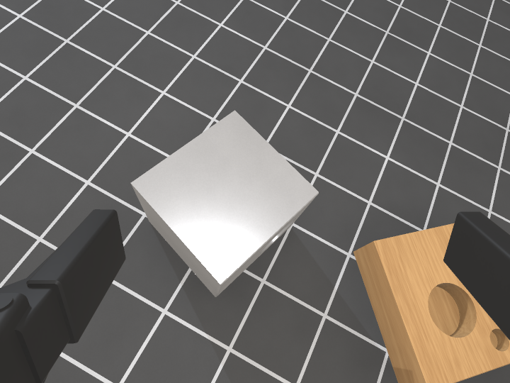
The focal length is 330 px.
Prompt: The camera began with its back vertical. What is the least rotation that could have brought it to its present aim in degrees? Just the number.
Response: 66

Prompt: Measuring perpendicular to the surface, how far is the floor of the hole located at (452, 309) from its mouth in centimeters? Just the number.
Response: 1.5

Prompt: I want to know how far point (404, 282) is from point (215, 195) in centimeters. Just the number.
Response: 12.9

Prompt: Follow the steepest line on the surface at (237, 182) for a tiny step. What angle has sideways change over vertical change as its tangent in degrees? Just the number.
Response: 90

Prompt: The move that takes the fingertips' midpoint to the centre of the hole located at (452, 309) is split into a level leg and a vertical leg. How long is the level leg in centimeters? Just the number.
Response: 12.7

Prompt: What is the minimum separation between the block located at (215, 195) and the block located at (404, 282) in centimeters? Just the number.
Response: 4.9

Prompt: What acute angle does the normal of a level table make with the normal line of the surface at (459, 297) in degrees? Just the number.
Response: 90

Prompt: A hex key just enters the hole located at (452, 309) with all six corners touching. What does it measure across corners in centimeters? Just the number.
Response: 3.2

